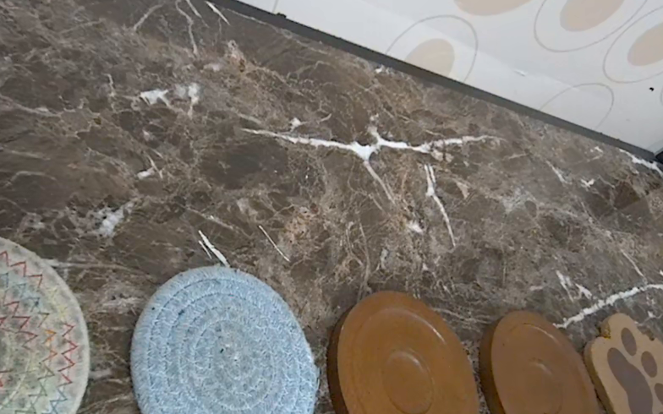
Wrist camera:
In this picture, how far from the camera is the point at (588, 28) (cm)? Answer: About 60.5 centimeters
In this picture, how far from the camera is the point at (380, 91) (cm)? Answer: About 48.9 centimeters
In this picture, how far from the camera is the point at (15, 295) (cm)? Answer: About 23.9 centimeters
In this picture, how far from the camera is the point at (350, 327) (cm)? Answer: About 33.8 centimeters
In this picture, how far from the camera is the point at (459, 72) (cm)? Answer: About 60.8 centimeters
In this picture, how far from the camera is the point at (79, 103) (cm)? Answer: About 31.7 centimeters
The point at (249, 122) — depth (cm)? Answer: About 38.5 centimeters
